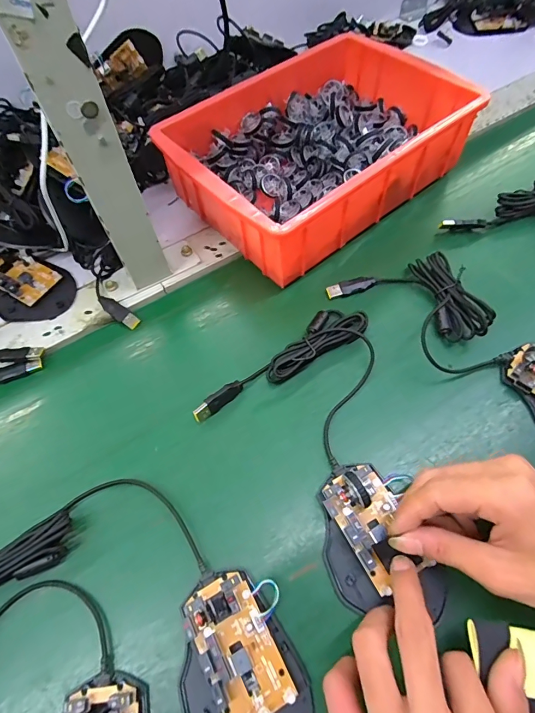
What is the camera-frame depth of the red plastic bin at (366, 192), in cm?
43.4
